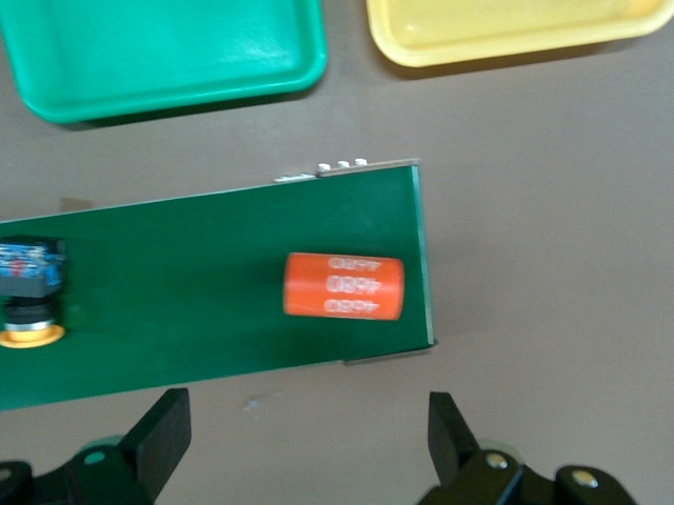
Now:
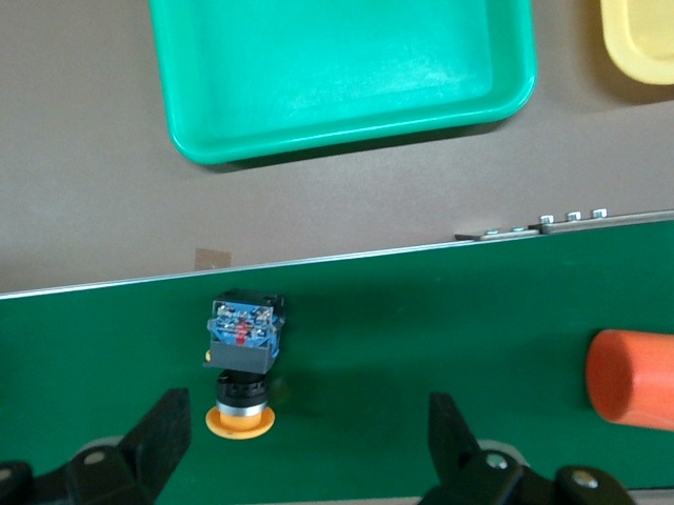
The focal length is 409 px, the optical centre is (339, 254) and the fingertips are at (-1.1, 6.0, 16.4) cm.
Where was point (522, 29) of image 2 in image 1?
[313, 18]
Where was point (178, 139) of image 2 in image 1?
[29, 101]
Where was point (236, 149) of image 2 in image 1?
[85, 110]
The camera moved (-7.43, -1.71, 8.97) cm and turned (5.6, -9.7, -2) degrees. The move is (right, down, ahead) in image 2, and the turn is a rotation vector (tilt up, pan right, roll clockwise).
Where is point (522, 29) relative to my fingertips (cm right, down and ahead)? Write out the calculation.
Match in image 1: (313, 18)
Lens distortion: small
Without the rotation = (313, 18) rotated by (-5.6, 9.7, 2) degrees = (389, 68)
Disparity in x = 389 - 522 = -133 px
Pixels from centre = 389 - 339 = 50 px
Depth = (focal length × move right - pixels from centre × move ahead) / disparity = (409 × (-7.43) - 50 × 8.97) / (-133) = (-3038.87 - 448.5) / (-133) = -3487.37 / (-133) = 26.2 cm
Right of the camera ≈ 11.9 cm
Down from the camera ≈ -14.6 cm
From the fingertips = (right, down, depth) - fingertips = (11.9, -14.6, 26.2) - (-1.1, 6.0, 16.4) = (13.0, -20.6, 9.8) cm
Between the fingers? no
